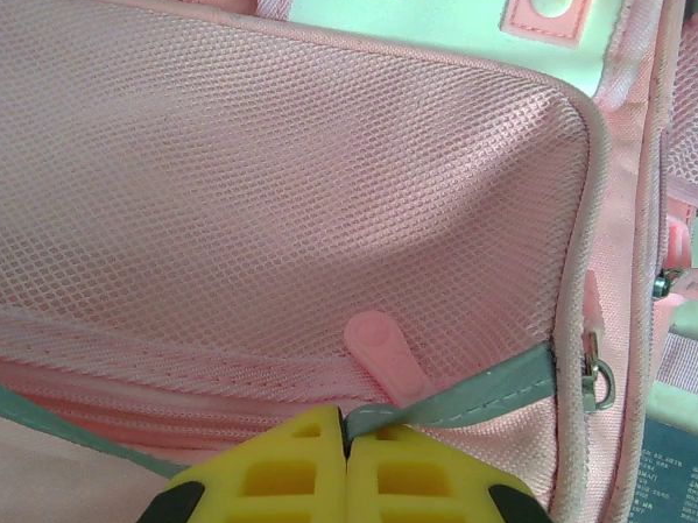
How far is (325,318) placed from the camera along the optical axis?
12.3cm

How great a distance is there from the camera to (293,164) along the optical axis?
132mm

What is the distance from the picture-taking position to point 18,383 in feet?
0.354

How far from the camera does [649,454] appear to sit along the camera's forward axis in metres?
0.230

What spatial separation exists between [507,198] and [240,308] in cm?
7.8

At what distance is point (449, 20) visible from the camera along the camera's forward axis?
0.472 feet

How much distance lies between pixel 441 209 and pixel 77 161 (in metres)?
0.102

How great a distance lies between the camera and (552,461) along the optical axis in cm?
9.4

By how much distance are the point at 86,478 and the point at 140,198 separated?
7.2cm

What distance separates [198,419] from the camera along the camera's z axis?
0.361 ft

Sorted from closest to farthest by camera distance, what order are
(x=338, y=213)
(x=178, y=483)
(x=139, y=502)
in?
(x=178, y=483) → (x=139, y=502) → (x=338, y=213)

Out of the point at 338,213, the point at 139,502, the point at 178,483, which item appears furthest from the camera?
the point at 338,213

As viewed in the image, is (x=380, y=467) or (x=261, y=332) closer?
(x=380, y=467)

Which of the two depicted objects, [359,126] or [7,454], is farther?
[359,126]

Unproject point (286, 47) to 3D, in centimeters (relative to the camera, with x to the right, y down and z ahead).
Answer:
(-1.9, -6.4, 13.7)

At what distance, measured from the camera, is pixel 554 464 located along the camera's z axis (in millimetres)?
94

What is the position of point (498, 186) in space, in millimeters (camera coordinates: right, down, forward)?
(42, -21, 129)

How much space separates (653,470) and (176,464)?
23.6 cm

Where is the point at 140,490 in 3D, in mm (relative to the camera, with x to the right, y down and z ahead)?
(-50, 55, 107)

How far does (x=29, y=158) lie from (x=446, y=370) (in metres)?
0.124

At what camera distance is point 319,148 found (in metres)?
0.134

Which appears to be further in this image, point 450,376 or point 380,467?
point 450,376

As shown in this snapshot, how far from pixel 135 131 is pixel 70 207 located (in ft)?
0.091
